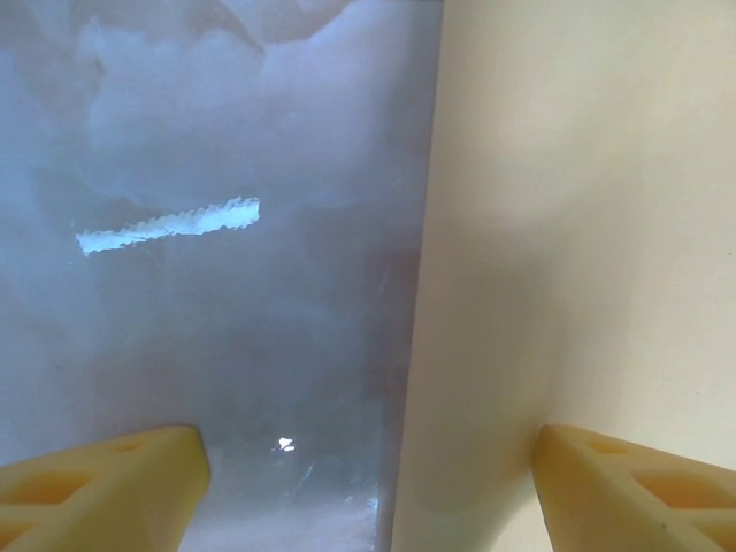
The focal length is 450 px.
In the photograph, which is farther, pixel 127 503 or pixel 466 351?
pixel 466 351

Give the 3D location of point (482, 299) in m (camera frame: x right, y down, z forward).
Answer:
(0.024, 0.004, 0.091)

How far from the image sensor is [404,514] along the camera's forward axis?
10.1 cm

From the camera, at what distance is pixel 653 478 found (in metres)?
0.071

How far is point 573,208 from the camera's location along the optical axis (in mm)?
88

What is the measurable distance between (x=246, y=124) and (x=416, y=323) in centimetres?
4.9

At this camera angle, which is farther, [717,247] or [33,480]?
[717,247]

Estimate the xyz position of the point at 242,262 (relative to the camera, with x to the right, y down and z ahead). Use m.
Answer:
(-0.022, -0.003, 0.085)

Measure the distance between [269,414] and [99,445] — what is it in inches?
1.21

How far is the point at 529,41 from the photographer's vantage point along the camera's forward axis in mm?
81

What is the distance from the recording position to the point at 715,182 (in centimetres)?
8.9

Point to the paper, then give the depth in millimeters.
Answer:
[575,230], 89 millimeters

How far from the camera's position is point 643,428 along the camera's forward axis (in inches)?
3.97

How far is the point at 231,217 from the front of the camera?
83 mm

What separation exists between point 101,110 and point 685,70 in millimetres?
107

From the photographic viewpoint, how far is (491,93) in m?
0.082

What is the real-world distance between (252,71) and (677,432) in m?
0.118

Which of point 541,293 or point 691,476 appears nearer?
point 691,476
